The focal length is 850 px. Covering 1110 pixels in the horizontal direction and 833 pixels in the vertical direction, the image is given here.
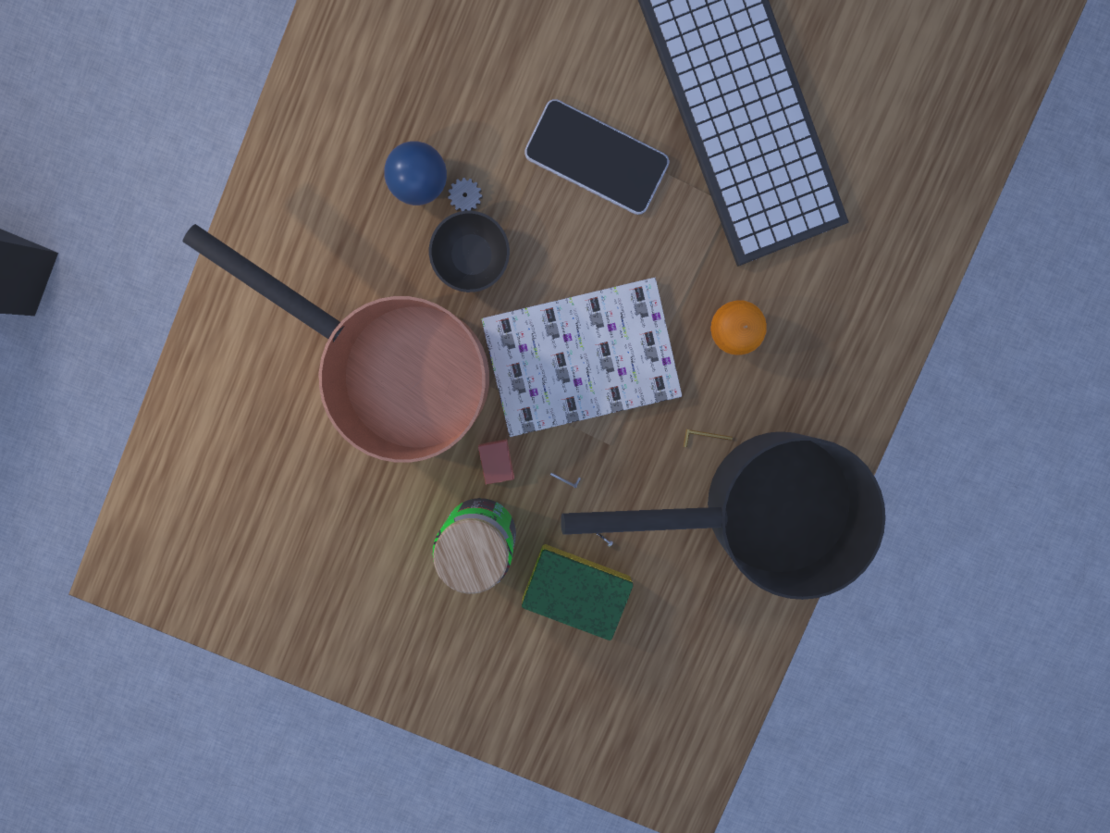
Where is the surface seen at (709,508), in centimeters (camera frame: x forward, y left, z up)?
(88.9, -16.1, -9.6)

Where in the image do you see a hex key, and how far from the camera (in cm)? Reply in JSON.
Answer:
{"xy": [704, 434], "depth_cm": 96.9}

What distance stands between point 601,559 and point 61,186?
1.41 meters

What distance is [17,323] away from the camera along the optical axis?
1725 millimetres

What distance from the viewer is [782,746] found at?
5.886ft

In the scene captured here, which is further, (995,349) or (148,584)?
(995,349)

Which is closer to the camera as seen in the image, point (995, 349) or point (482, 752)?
point (482, 752)

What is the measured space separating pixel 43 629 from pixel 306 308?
1.34 meters

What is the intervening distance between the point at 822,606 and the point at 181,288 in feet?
4.81

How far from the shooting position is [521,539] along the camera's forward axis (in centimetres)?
98.1

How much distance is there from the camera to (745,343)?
3.001ft

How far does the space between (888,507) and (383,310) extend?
1.24 m

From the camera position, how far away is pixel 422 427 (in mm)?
965

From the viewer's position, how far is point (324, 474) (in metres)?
0.97

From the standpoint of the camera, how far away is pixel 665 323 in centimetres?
95.0

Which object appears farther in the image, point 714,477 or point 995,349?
point 995,349

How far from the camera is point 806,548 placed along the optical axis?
0.98 meters

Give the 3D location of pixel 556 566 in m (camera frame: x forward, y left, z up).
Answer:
(0.950, -0.002, -0.168)

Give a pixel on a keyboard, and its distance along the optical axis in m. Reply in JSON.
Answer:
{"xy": [746, 122], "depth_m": 0.933}
